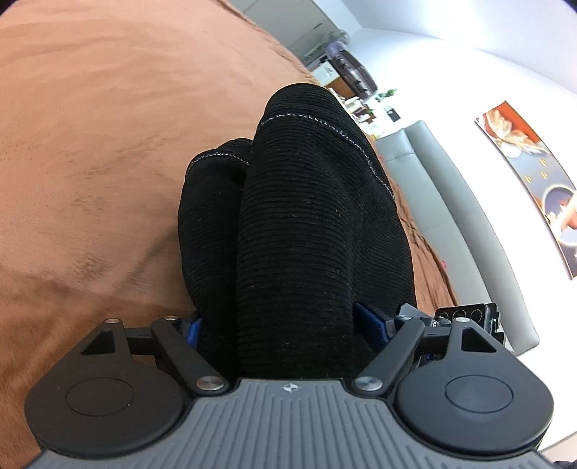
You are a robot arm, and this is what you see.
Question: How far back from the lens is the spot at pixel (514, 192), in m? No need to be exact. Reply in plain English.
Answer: Looking through the camera, the spot at pixel (514, 192) is about 1.33 meters away.

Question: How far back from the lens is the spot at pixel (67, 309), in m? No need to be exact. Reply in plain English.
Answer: Looking through the camera, the spot at pixel (67, 309) is about 0.11 meters away.

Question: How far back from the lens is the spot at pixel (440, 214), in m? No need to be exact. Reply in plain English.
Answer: Looking through the camera, the spot at pixel (440, 214) is about 1.46 meters away.

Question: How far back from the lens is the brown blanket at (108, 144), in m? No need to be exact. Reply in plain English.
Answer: Looking through the camera, the brown blanket at (108, 144) is about 0.18 meters away.

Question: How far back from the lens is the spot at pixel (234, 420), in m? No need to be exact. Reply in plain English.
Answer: Looking through the camera, the spot at pixel (234, 420) is about 0.05 meters away.

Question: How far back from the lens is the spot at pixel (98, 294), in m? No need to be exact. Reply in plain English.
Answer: Looking through the camera, the spot at pixel (98, 294) is about 0.13 meters away.

